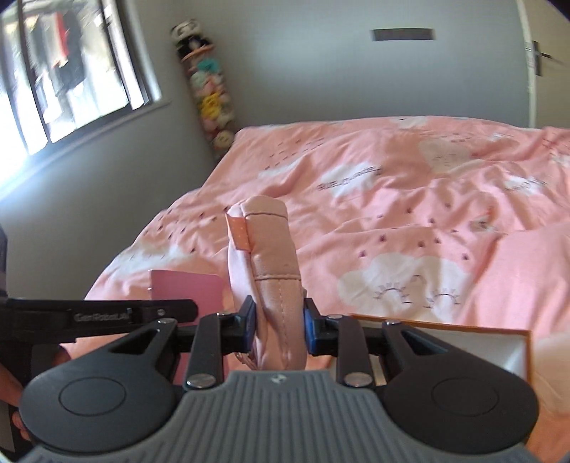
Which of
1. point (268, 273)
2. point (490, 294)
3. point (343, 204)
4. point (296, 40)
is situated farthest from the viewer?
point (296, 40)

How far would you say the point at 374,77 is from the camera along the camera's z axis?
1.526 meters

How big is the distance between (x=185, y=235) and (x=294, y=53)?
1.701 meters

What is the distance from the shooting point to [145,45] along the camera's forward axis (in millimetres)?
1368

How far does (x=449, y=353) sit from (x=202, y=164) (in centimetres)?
219.9

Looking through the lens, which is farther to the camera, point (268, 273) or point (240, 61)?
point (240, 61)

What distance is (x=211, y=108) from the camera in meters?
1.855

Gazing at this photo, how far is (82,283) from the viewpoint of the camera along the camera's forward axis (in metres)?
1.183

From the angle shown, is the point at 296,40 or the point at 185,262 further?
the point at 296,40

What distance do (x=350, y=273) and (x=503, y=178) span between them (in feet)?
1.923

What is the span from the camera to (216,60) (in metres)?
1.755

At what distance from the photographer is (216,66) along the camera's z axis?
173.3cm

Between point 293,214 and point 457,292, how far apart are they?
394 mm

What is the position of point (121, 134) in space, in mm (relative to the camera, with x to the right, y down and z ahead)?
(-978, -661, 1359)

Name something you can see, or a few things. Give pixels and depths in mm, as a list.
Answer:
- soft pink pouch [272,270]: 135 mm

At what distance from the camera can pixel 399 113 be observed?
1614mm

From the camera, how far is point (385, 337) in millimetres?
79

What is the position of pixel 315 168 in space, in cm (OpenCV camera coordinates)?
(10.3, -20.3, 73.4)
